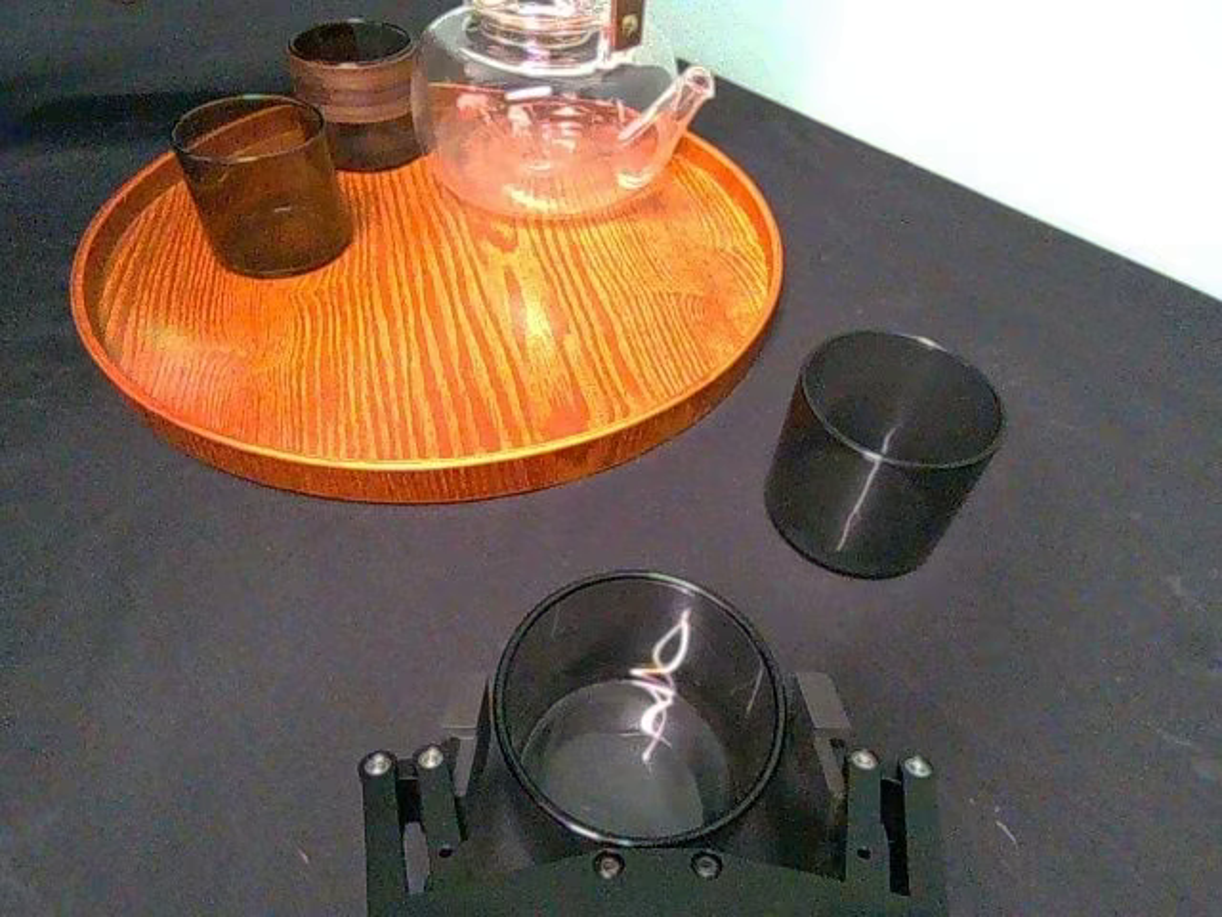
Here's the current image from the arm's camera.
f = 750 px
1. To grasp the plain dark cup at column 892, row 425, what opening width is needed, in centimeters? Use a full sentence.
Edge to edge, the plain dark cup at column 892, row 425 spans 6.1 centimeters.
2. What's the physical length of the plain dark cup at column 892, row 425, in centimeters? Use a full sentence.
Tip to tip, the plain dark cup at column 892, row 425 measures about 8.7 centimeters.
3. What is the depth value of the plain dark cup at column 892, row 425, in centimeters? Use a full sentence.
The camera is separated from the plain dark cup at column 892, row 425 by 28.4 centimeters.
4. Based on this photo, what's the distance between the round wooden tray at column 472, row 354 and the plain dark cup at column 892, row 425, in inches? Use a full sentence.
As the crow flies, the round wooden tray at column 472, row 354 to the plain dark cup at column 892, row 425 is 6.9 inches.
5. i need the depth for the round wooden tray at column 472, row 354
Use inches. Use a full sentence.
Looking through the camera, the round wooden tray at column 472, row 354 is about 12.8 inches away.
